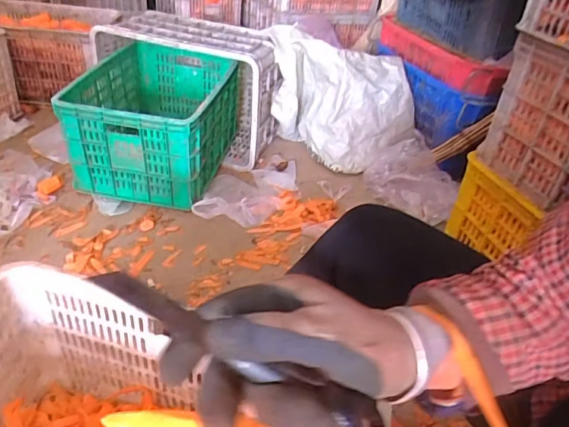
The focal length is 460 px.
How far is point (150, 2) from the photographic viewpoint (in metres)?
2.57

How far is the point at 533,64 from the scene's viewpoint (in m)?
0.82

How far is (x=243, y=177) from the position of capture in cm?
133.4

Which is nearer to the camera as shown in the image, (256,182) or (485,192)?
(485,192)

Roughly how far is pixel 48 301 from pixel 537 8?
902mm

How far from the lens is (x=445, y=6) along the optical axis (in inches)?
53.50

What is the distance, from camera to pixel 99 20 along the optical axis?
70.45 inches

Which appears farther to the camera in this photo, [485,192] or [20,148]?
[20,148]

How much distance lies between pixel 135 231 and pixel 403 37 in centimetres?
104.3

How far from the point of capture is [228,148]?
4.705 feet

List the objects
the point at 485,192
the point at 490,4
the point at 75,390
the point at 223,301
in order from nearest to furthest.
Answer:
the point at 223,301, the point at 75,390, the point at 485,192, the point at 490,4

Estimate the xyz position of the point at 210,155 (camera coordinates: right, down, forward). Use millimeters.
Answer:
(-208, -163, 1289)

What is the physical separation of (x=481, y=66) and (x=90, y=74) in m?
1.04

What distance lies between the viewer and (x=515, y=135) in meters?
0.87

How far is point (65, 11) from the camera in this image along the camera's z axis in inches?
67.67

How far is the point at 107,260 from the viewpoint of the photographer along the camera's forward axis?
1.02 metres

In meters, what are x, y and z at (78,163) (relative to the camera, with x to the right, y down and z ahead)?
(-0.517, -0.124, 1.149)

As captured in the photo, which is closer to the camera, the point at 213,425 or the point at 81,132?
the point at 213,425

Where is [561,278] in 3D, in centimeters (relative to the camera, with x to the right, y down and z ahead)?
(20.0, 4.7, 33.1)

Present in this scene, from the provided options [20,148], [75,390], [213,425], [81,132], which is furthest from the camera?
[20,148]

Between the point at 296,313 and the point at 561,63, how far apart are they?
747mm

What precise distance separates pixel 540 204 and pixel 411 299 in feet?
1.95

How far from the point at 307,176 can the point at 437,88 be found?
1.481ft
